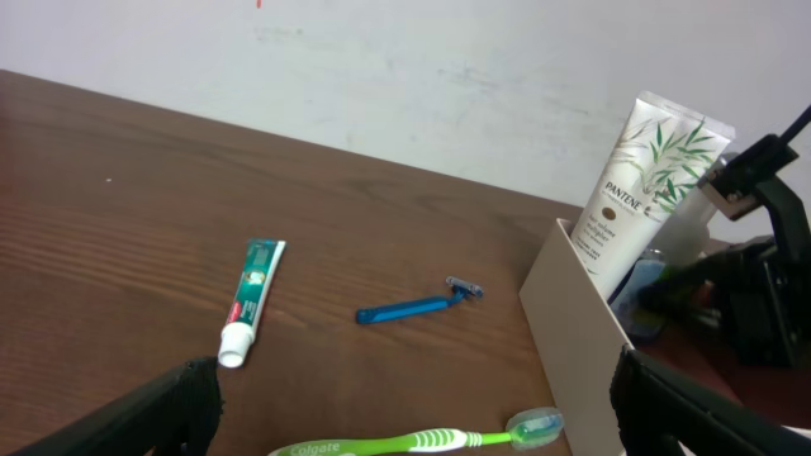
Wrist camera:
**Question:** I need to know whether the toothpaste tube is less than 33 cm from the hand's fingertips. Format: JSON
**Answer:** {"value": true}

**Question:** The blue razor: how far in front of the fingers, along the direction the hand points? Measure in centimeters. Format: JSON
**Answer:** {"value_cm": 21.8}

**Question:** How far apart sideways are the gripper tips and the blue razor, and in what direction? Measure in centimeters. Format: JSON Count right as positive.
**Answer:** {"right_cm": 0.9}

